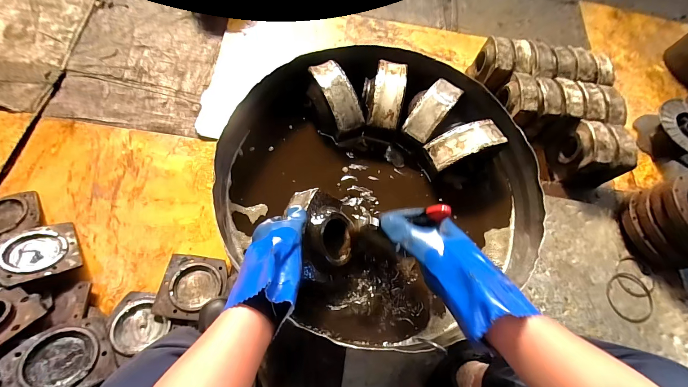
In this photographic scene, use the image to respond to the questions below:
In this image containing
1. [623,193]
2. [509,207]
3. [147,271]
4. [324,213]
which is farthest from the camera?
[623,193]

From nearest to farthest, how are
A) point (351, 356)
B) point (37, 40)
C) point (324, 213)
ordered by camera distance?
point (324, 213), point (351, 356), point (37, 40)

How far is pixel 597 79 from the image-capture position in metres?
1.014

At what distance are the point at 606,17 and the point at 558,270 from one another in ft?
4.582

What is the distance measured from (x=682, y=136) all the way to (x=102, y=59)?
2.085 metres

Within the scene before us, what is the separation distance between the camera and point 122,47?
1.140 m

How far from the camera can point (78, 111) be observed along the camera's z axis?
1027 mm

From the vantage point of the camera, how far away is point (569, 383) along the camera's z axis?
268 mm

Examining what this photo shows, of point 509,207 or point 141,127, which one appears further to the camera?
point 141,127

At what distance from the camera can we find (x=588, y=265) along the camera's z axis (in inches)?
35.73

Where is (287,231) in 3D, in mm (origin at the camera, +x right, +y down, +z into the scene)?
(-80, 54, 425)

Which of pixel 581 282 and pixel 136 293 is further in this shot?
pixel 581 282

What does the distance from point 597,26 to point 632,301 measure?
1315mm

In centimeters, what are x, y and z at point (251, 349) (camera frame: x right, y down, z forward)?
(-9.7, 16.3, 31.3)

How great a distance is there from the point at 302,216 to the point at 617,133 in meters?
1.034

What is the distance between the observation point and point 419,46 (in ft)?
4.112

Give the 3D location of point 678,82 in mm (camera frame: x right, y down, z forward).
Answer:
(1408, -468, 1257)

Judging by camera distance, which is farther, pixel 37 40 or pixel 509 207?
pixel 37 40

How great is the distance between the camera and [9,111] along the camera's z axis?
101.9cm

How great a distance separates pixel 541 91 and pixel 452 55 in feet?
1.383

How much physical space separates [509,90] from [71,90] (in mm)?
1530

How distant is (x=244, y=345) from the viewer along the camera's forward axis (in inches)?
12.14

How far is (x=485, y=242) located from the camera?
57.8cm
